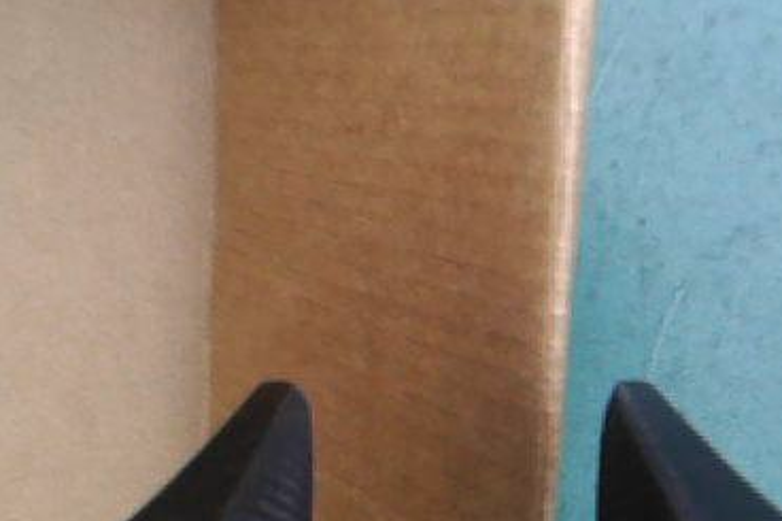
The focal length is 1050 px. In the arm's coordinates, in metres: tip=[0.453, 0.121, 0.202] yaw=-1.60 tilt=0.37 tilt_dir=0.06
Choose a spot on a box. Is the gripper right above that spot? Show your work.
Box: at (173, 52)
Spot straight below the gripper: (452, 414)
Offset right in the picture ≈ -0.067 m
Offset up in the picture ≈ 0.061 m
Picture right, in the arm's axes = (cos(yaw), sin(yaw)) = (cos(-1.60), sin(-1.60)) = (-0.029, -1.000)
Picture up, in the arm's axes = (-sin(yaw), cos(yaw)) = (1.000, -0.029)
Move = offset right * picture right + offset up * picture up = -0.067 * (-0.029, -1.000) + 0.061 * (1.000, -0.029) = (0.063, 0.065) m
Target = tip + move = (0.453, 0.121) + (0.063, 0.065) = (0.516, 0.186) m
Length of the move = sqrt(0.063^2 + 0.065^2) = 0.091 m
Lined up (within 0.02 m)? 0.091 >= 0.02, so no
